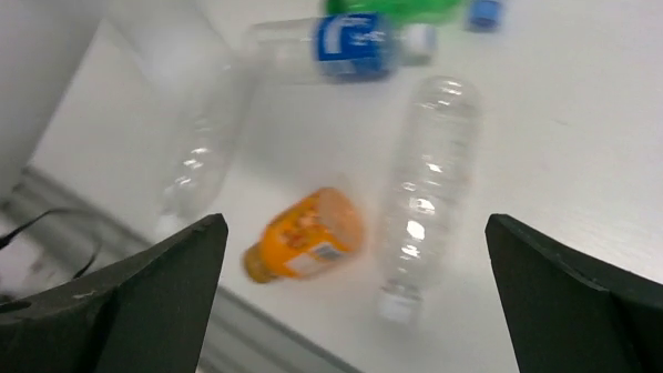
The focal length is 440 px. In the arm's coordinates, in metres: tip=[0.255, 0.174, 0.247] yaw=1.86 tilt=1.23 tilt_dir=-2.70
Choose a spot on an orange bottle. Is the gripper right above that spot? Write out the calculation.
Orange bottle: at (318, 231)
Where the gripper would land: (474, 279)
Error right in the image ≈ -0.114 m
Error up in the image ≈ 0.038 m
Image right, in the arm's axes = (cos(yaw), sin(yaw)) = (cos(1.86), sin(1.86)) = (-0.285, 0.958)
Image up, in the arm's axes = (-sin(yaw), cos(yaw)) = (-0.958, -0.285)
Move = error right × image right + error up × image up = -0.114 × (-0.285, 0.958) + 0.038 × (-0.958, -0.285) = (-0.004, -0.120) m
Target = tip + move = (0.255, 0.174) + (-0.004, -0.120) = (0.251, 0.054) m
Length of the move = √((-0.004)² + (-0.120)²) = 0.120 m
Lined up (within 0.02 m)? 0.120 ≥ 0.02, so no
